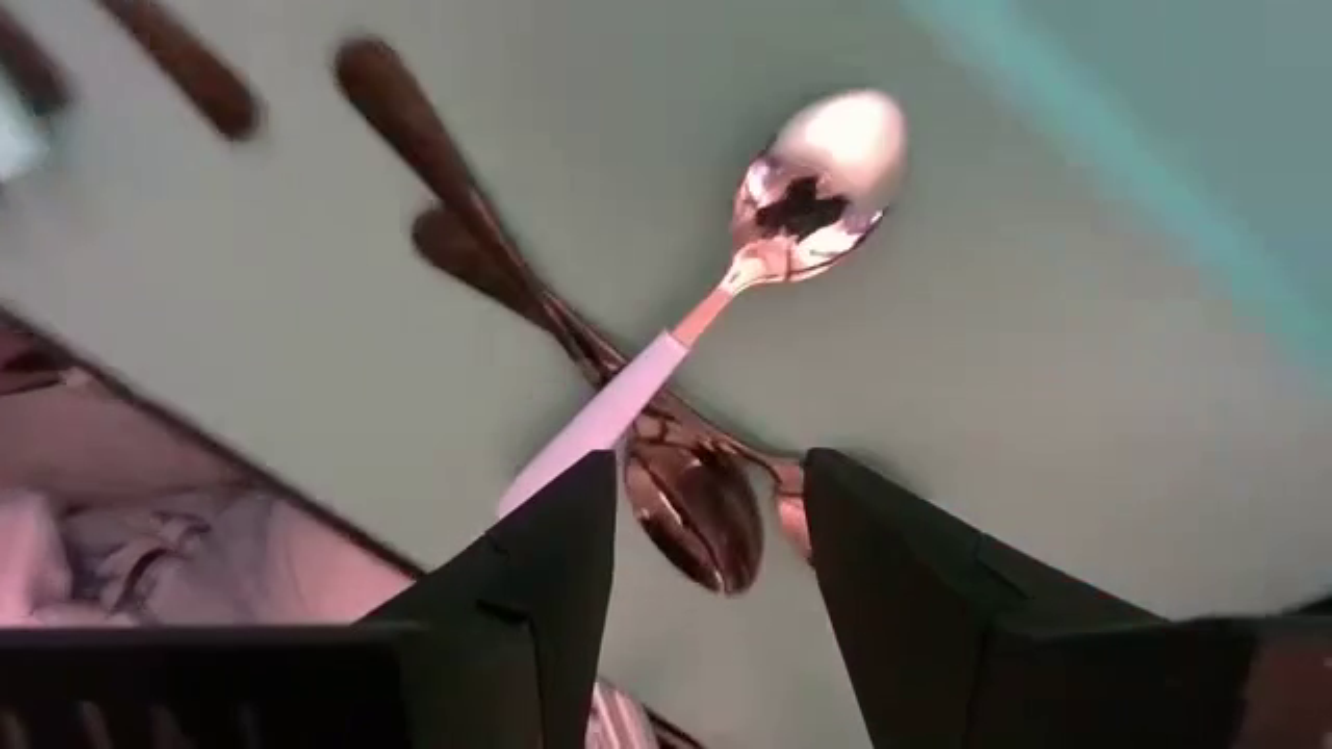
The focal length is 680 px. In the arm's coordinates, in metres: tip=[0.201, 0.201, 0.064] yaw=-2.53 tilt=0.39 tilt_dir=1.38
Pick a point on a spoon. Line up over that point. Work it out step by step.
Spoon: pixel (816, 194)
Going straight down, the gripper lands at: (788, 300)
Gap right in the image ≈ 0.003 m
Gap up in the image ≈ 0.029 m
Image right, in the arm's axes = (cos(yaw), sin(yaw)) = (cos(-2.53), sin(-2.53)) = (-0.819, -0.574)
Image up, in the arm's axes = (-sin(yaw), cos(yaw)) = (0.574, -0.819)
Move = gap right * image right + gap up * image up = 0.003 * (-0.819, -0.574) + 0.029 * (0.574, -0.819) = (0.014, -0.025) m
Target = tip + move = (0.201, 0.201) + (0.014, -0.025) = (0.215, 0.176) m
Distance to move = sqrt(0.014^2 + (-0.025)^2) = 0.029 m
Lined up to begin with (within 0.02 m)? 0.029 >= 0.02, so no
